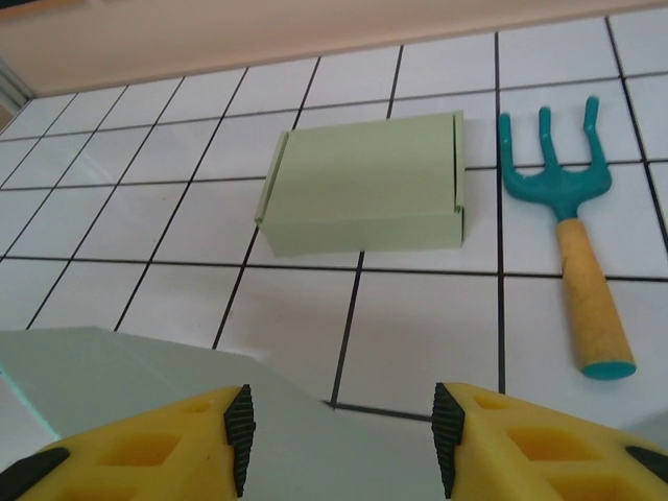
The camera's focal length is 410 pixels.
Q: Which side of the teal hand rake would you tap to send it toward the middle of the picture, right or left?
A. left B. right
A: B
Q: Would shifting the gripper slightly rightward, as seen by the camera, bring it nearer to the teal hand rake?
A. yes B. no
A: A
